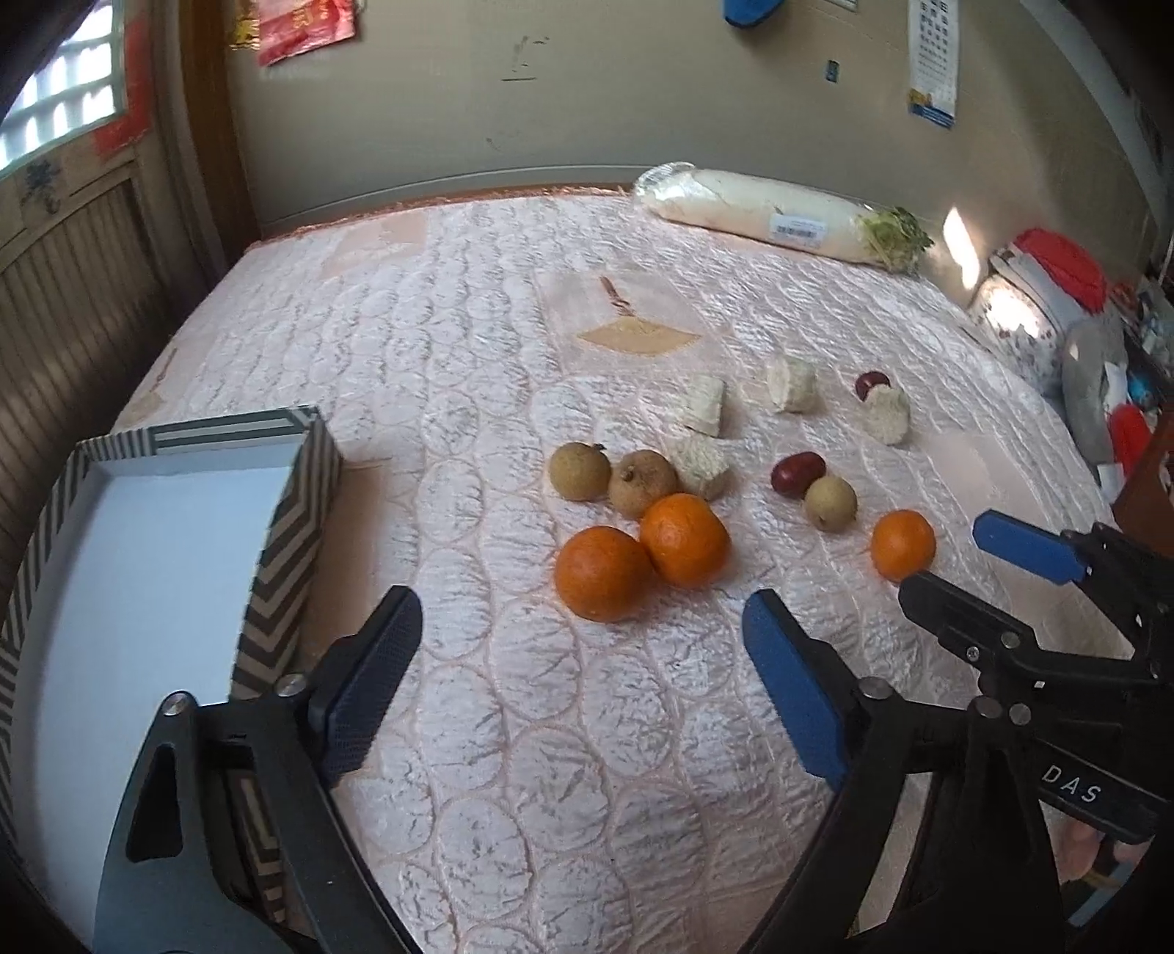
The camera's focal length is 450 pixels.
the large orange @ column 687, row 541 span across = 0.027 meters
